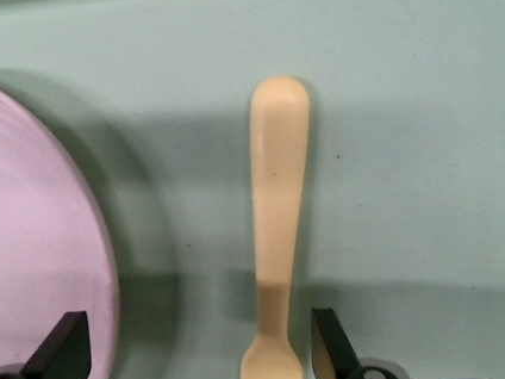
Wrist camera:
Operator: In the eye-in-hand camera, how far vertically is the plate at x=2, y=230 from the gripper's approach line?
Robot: 18 mm up
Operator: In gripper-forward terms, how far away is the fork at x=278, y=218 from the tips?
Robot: 18 mm
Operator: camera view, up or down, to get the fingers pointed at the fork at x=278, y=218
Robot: up
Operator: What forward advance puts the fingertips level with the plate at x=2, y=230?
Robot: 67 mm
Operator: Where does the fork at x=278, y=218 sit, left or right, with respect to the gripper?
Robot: right
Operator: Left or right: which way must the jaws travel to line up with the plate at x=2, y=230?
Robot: left
